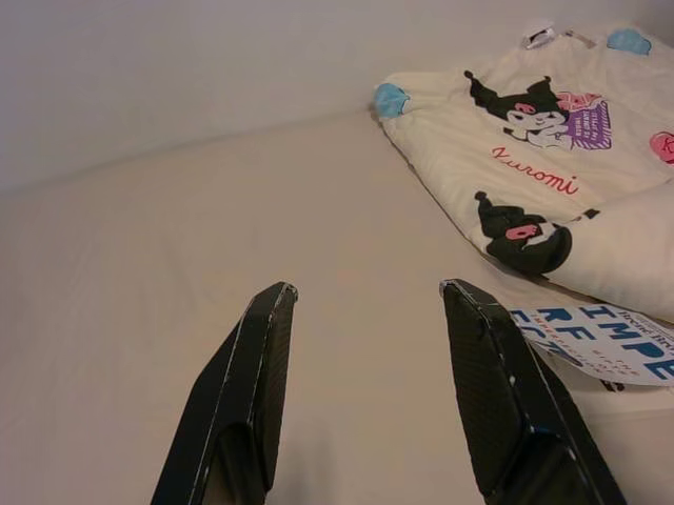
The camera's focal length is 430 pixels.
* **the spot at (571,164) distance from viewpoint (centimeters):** 69.3
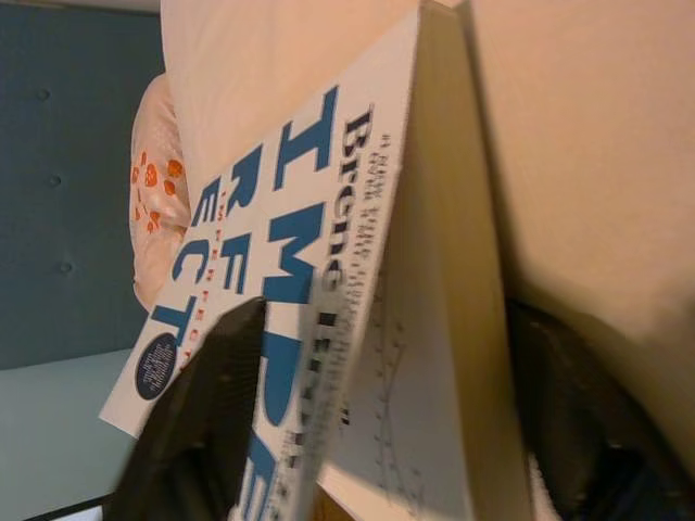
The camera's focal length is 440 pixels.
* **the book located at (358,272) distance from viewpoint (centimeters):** 9.2
